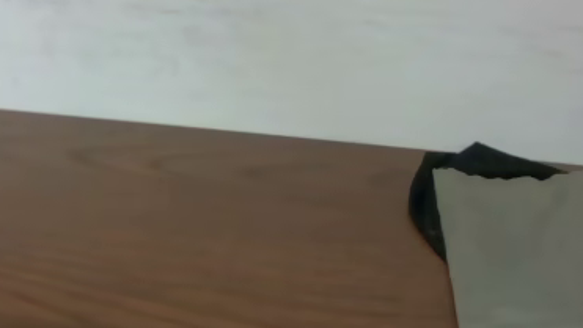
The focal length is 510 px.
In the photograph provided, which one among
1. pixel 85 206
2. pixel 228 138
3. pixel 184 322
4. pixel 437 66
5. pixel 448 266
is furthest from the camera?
pixel 228 138

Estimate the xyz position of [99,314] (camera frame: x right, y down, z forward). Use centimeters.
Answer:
(-13.0, 10.3, 34.0)

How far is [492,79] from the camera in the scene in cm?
55.0

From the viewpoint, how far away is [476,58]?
0.545m

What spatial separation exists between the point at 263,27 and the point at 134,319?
1.164 ft

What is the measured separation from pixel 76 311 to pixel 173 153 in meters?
0.257

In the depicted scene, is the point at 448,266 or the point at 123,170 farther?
the point at 123,170

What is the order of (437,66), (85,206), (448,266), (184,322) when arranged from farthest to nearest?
(437,66) > (85,206) > (448,266) > (184,322)

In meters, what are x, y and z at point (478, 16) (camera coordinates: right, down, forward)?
(0.191, -0.150, 0.529)

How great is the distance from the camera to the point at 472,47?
1.776ft

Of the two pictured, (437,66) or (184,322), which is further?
(437,66)

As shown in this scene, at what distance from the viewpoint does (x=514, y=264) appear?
38.1cm

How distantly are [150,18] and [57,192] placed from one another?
22.7cm

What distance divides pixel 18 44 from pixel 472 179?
55.1 cm

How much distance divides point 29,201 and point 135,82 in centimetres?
21.3

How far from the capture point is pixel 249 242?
422 mm

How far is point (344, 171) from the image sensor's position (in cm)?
54.4

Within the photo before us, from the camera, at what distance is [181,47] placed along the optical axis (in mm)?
600

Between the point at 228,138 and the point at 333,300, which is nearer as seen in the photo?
the point at 333,300

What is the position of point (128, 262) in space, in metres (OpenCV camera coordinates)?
(-0.127, 0.077, 0.393)

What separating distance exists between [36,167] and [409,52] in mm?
410

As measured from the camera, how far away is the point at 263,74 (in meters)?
0.595

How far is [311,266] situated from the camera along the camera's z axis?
39.5cm
